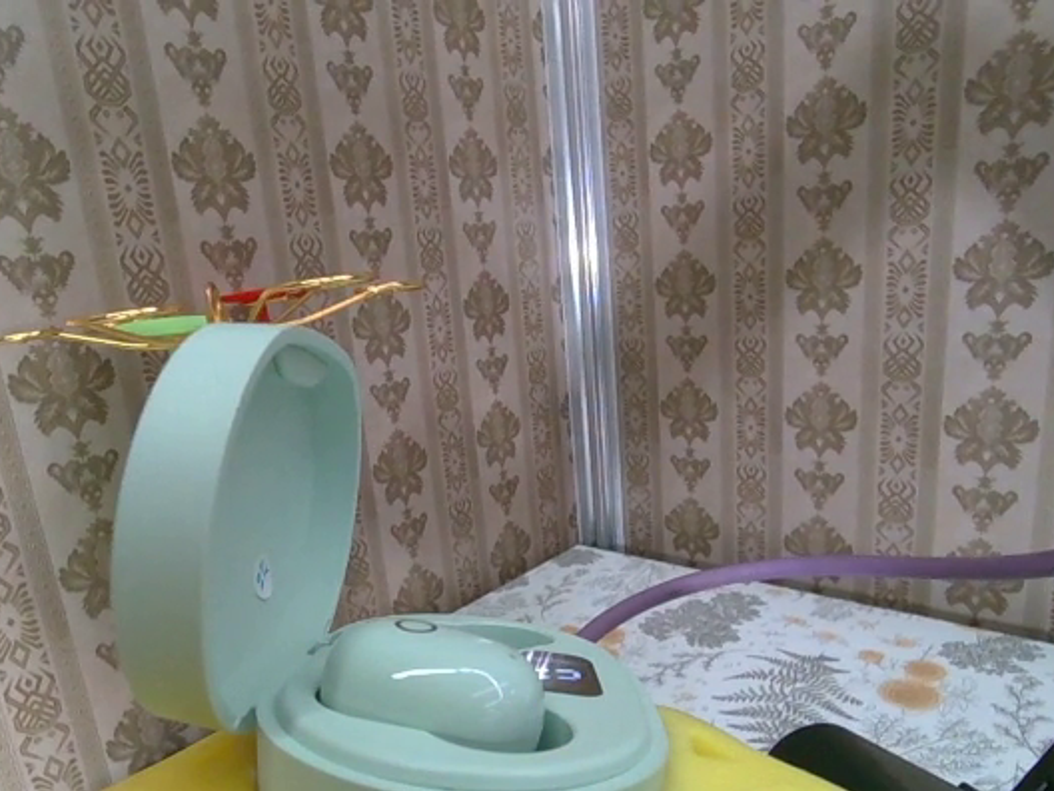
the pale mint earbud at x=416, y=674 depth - 6.8 cm
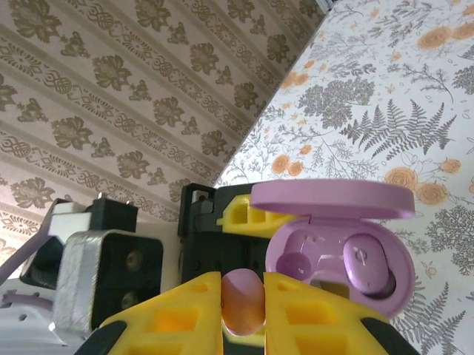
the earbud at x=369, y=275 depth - 10.7 cm
